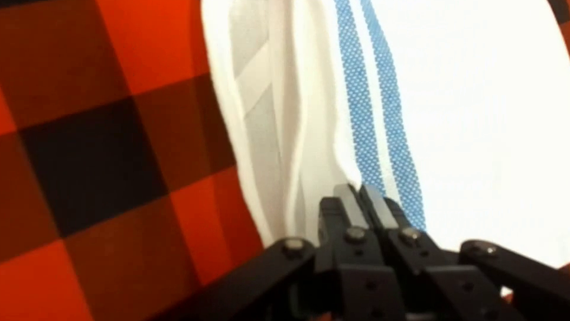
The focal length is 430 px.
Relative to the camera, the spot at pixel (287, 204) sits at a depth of 6.6 inches.
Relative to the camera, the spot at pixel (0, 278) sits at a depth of 5.4 inches.
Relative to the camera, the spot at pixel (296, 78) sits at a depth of 6.6 inches.
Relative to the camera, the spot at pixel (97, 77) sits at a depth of 6.2 inches.
